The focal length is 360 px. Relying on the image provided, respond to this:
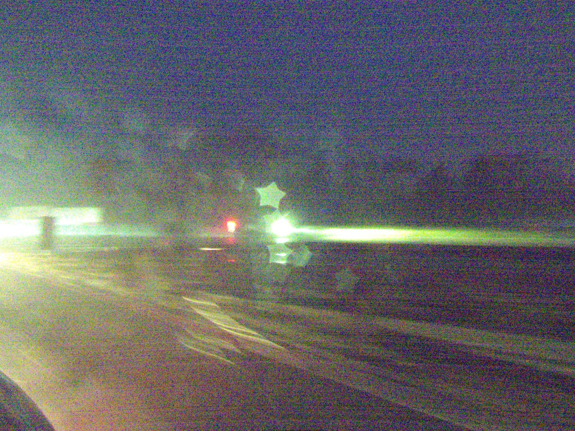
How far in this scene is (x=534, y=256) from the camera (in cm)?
862

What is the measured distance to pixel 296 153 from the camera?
7477 cm

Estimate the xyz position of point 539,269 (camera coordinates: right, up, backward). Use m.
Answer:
(6.43, -1.33, -8.95)

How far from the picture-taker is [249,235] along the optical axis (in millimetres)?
28702

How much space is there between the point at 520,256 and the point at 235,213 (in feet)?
229

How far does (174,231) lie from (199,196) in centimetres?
4497

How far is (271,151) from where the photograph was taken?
72.4 m

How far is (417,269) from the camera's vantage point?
9.92m

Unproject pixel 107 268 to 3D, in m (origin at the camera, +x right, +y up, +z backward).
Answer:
(-5.23, -1.49, -10.60)

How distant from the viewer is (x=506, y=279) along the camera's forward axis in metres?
8.22

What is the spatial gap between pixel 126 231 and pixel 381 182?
54.4 m

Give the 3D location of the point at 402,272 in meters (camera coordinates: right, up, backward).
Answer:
(3.07, -1.48, -9.48)

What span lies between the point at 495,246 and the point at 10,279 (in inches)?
478

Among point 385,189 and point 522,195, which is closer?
point 522,195

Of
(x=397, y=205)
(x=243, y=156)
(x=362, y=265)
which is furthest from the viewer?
(x=397, y=205)

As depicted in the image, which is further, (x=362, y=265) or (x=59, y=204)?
(x=59, y=204)

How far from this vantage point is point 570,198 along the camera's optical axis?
46.3 metres

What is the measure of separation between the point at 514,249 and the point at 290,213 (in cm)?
5388

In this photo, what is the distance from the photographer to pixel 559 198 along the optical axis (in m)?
47.0

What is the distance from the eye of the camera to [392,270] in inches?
385

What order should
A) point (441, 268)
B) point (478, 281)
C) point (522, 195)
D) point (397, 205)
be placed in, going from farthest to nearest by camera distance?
1. point (397, 205)
2. point (522, 195)
3. point (441, 268)
4. point (478, 281)

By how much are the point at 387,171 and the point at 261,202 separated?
28.6 meters

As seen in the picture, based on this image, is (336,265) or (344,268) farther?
(336,265)
